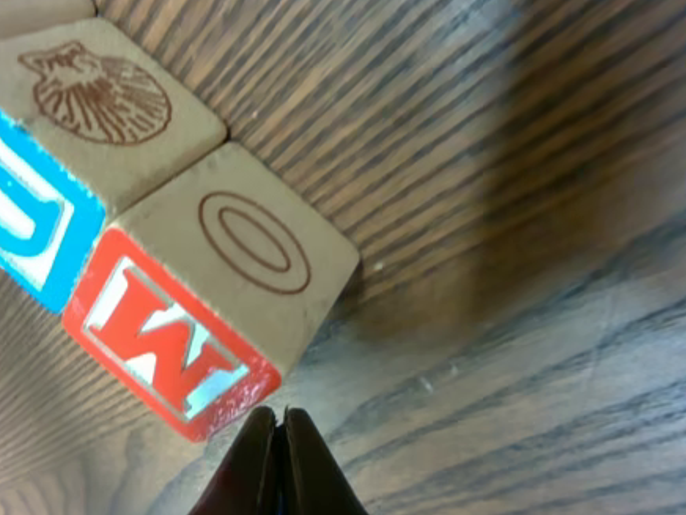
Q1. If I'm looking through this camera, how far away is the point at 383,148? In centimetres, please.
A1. Looks like 7.6 centimetres.

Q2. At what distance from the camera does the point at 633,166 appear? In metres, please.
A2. Roughly 0.067 metres.

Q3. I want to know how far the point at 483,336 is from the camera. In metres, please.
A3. About 0.088 metres.

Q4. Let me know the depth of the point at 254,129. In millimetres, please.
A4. It's roughly 82 millimetres from the lens.

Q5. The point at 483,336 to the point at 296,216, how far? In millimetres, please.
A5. Just about 37 millimetres.

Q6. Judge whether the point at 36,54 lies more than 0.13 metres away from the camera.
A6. No.

